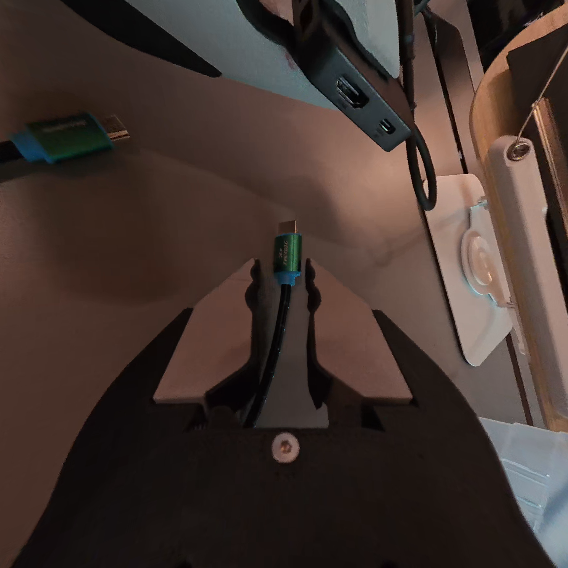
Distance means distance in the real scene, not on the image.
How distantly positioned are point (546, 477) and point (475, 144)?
0.783 ft

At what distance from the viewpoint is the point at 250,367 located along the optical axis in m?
0.072

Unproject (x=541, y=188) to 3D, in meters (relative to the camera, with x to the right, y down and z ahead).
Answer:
(0.167, -0.062, 0.154)

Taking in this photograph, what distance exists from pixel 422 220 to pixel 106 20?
281mm

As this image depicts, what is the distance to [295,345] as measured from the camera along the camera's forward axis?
0.536 ft

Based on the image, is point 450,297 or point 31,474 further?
point 450,297

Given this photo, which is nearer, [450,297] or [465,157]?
[450,297]

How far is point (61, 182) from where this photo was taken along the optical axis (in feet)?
0.362

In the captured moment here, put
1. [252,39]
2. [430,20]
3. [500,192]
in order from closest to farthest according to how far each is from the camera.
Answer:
[252,39], [500,192], [430,20]

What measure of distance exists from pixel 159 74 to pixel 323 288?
0.155 metres

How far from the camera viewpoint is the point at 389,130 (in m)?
0.104

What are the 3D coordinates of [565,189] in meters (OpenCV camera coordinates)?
(0.181, -0.061, 0.154)

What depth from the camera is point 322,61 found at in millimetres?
80

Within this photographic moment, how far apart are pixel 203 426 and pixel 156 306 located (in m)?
0.079

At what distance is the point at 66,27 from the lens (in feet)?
0.386

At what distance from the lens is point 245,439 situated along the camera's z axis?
2.01 inches

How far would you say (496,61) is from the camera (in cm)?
16.4

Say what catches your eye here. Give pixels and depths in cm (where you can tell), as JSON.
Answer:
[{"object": "clear plastic box", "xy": [537, 476]}, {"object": "blue collar", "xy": [287, 277], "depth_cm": 14.7}, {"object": "open HDMI port", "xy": [352, 95], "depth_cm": 9.2}]
